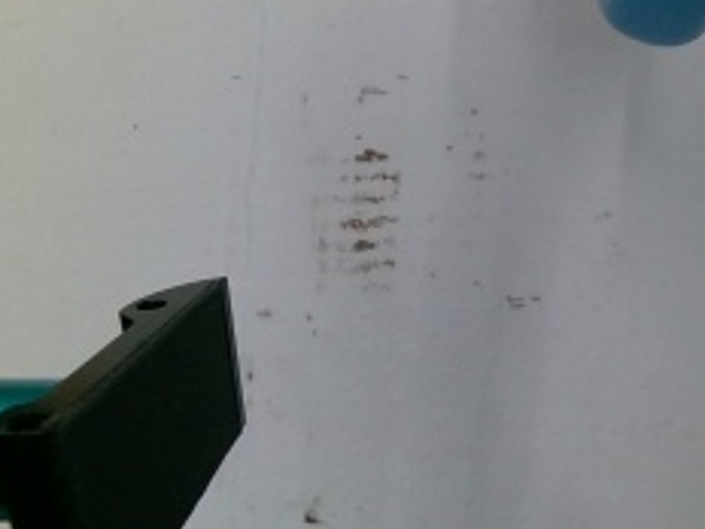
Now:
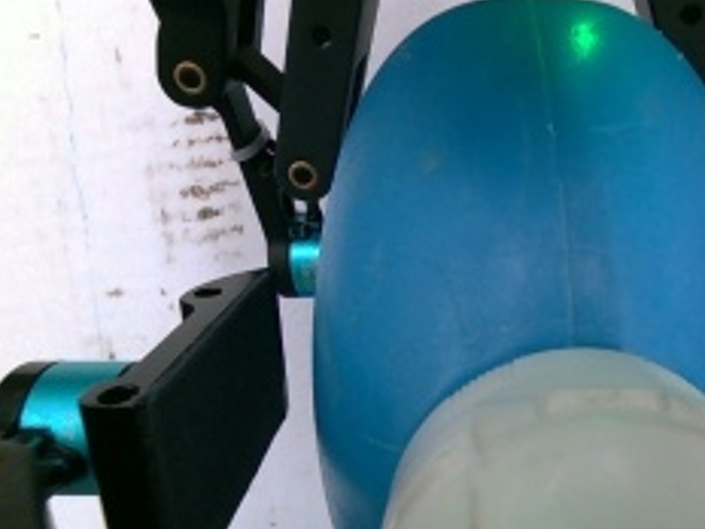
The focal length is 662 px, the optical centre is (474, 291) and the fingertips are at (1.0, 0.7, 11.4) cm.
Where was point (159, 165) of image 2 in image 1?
[325, 197]
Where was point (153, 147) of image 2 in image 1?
[322, 180]
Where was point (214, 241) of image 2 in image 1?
[364, 273]
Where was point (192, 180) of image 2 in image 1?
[353, 214]
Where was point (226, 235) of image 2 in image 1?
[377, 268]
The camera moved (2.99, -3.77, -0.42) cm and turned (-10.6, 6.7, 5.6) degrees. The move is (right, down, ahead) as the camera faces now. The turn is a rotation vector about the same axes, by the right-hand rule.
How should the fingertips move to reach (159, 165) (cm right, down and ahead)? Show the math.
Match in image 1: (325, 197)
Lens distortion: small
Without the rotation = (325, 197) rotated by (10.6, -6.7, -5.6) degrees = (217, 82)
Parallax in y = 82 - 165 = -83 px
Pixels from centre = 82 - 291 = -209 px
Depth = (focal length · move down - pixels from centre · move ahead) / parallax = (662 · (-3.77) - (-209) · (-0.42)) / (-83) = (-2495.74 - 87.78) / (-83) = -2583.52 / (-83) = 31.1 cm
Right of the camera = (x - centre x) · depth / focal length = (159 - 474) · 31.1 / 662 = -14.8 cm
Down from the camera = (y - centre y) · depth / focal length = (165 - 291) · 31.1 / 662 = -5.9 cm
From the fingertips = (right, down, depth) - fingertips = (-14.8, -5.9, 31.1) - (1.0, 0.7, 11.4) = (-15.8, -6.6, 19.7) cm
Would the fingertips close on that exact spot? no
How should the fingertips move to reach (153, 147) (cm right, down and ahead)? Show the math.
Match in image 1: (322, 180)
Lens distortion: small
Without the rotation = (322, 180) rotated by (10.6, -6.7, -5.6) degrees = (210, 63)
Parallax in y = 63 - 147 = -84 px
Pixels from centre = 63 - 291 = -228 px
Depth = (focal length · move down - pixels from centre · move ahead) / parallax = (662 · (-3.77) - (-228) · (-0.42)) / (-84) = (-2495.74 - 95.76) / (-84) = -2591.5 / (-84) = 30.9 cm
Right of the camera = (x - centre x) · depth / focal length = (153 - 474) · 30.9 / 662 = -15.0 cm
Down from the camera = (y - centre y) · depth / focal length = (147 - 291) · 30.9 / 662 = -6.7 cm
From the fingertips = (right, down, depth) - fingertips = (-15.0, -6.7, 30.9) - (1.0, 0.7, 11.4) = (-16.0, -7.4, 19.5) cm
Would the fingertips close on that exact spot? no
